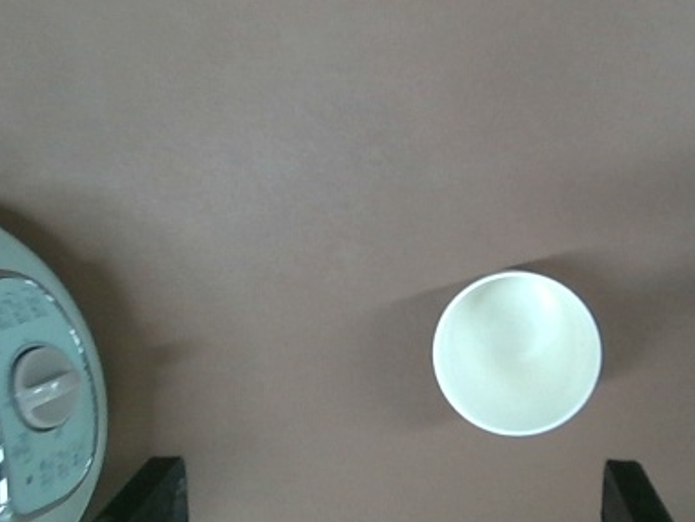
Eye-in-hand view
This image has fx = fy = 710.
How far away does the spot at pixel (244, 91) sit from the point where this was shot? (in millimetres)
413 millimetres, roughly.

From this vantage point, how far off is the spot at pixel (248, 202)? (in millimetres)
421 millimetres.

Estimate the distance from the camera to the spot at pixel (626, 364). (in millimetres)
I'd say 389 millimetres.

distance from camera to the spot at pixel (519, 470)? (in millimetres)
The camera is 409 millimetres from the spot at pixel (519, 470).

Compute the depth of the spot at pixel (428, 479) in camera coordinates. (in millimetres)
Around 420 millimetres.

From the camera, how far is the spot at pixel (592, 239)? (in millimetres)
Around 384 millimetres.

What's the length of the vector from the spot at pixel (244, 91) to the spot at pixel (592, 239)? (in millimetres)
216 millimetres or so.

